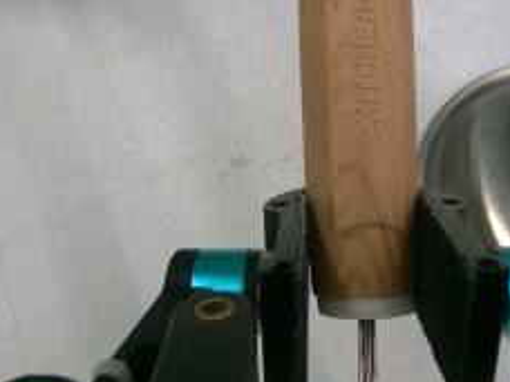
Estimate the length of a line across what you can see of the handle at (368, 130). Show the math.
Physical size ≈ 2.0 cm
Edge pixels: (305, 132), (414, 129)
Size in the image = sqrt((414 - 305)^2 + (132 - 129)^2) = 109 px
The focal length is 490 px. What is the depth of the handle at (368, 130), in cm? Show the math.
Distance from the camera = focal length * physical size / size in the image = 490 * 2.0 / 109 = 9.0 cm
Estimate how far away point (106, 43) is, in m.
0.260
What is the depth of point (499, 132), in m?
0.218
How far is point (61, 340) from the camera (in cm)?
19.1
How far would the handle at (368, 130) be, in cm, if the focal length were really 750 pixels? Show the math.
Distance from the camera = focal length * physical size / size in the image = 750 * 2.0 / 109 = 13.8 cm
